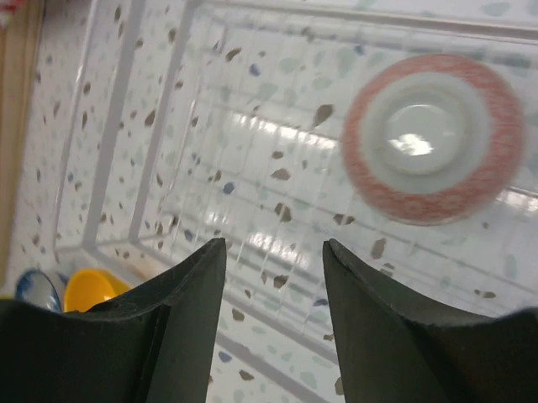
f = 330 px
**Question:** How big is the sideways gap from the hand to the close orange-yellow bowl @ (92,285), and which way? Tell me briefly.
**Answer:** Looks like 237 mm left.

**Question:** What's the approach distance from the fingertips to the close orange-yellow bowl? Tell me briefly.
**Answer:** 111 mm from the fingertips.

